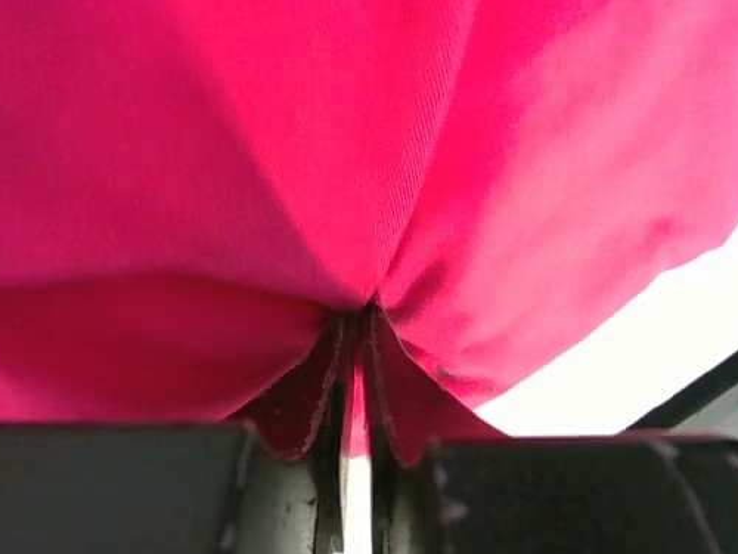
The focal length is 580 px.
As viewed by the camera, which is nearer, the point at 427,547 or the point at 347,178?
the point at 427,547

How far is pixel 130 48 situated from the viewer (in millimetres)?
100

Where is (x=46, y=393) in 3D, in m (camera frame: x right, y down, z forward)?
(-0.074, 0.027, 0.133)

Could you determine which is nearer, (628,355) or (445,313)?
(445,313)

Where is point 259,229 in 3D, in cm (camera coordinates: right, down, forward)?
(-2.4, -1.0, 12.3)

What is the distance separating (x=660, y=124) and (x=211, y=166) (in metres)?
0.110

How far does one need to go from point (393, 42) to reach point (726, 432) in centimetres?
37.6

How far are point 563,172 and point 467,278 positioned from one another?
1.37 inches

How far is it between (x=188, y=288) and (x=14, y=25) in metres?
0.061

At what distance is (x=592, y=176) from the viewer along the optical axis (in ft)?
0.476

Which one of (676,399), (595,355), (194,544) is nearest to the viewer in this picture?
(194,544)

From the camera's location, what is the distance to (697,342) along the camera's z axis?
28.5 centimetres

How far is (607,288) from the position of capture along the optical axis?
0.173m

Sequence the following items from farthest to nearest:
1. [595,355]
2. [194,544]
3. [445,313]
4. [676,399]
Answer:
[676,399]
[595,355]
[445,313]
[194,544]

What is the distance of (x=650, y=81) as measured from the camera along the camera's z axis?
134mm

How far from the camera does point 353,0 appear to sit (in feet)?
0.343

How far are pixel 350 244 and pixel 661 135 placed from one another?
86 mm

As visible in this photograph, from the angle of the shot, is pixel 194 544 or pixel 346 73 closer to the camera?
pixel 194 544

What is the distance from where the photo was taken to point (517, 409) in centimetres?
24.8

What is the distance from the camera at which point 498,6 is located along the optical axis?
0.368 feet

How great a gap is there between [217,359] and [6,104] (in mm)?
70

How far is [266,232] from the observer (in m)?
0.124

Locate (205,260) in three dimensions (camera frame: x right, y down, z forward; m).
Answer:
(-0.035, -0.004, 0.124)
